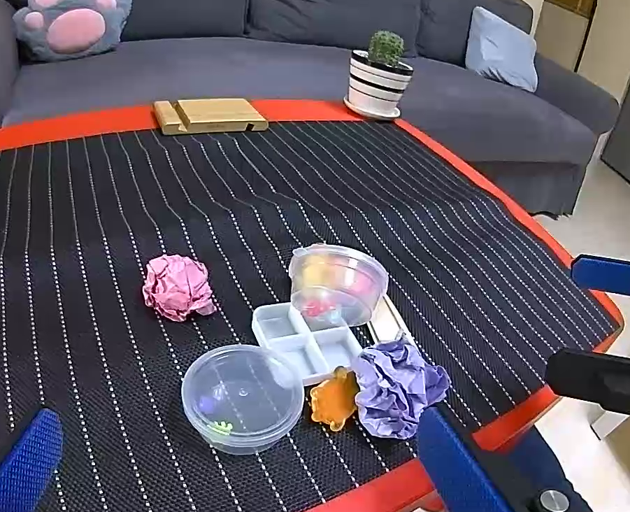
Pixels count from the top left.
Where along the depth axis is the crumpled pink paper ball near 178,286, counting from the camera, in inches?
Estimated at 9.5 inches.

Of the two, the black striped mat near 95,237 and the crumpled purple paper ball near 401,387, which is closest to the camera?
The crumpled purple paper ball is in front.

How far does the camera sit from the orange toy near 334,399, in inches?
That's 8.7 inches.

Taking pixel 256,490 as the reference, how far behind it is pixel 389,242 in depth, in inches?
Approximately 7.5 inches.

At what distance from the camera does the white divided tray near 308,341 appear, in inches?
Maybe 9.8 inches.

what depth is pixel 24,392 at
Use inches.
It's roughly 7.3 inches from the lens.

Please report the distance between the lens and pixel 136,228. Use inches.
Depth: 11.9 inches.

